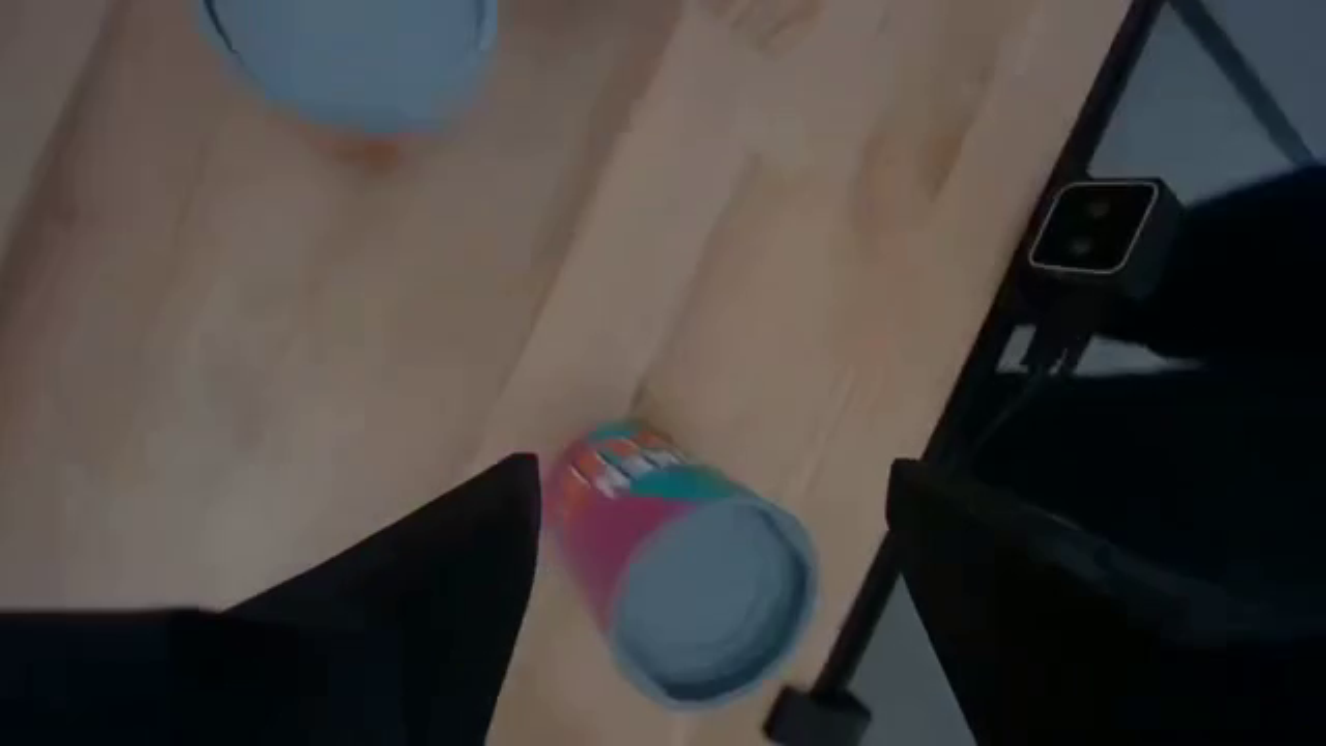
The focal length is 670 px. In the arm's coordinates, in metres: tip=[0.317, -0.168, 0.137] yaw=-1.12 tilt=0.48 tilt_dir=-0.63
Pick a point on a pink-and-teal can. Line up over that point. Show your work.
Pink-and-teal can: at (697, 570)
Going straight down, the gripper lands at: (528, 387)
Error right in the picture ≈ 0.027 m
Error up in the picture ≈ -0.043 m
Picture right, in the arm's axes = (cos(yaw), sin(yaw)) = (cos(-1.12), sin(-1.12)) = (0.436, -0.900)
Picture up, in the arm's axes = (-sin(yaw), cos(yaw)) = (0.900, 0.436)
Move = error right × picture right + error up × picture up = 0.027 × (0.436, -0.900) + (-0.043) × (0.900, 0.436) = (-0.027, -0.043) m
Target = tip + move = (0.317, -0.168) + (-0.027, -0.043) = (0.290, -0.211) m
Distance to move = √((-0.027)² + (-0.043)²) = 0.051 m
Lined up before the move (within 0.02 m)? 0.051 ≥ 0.02, so no
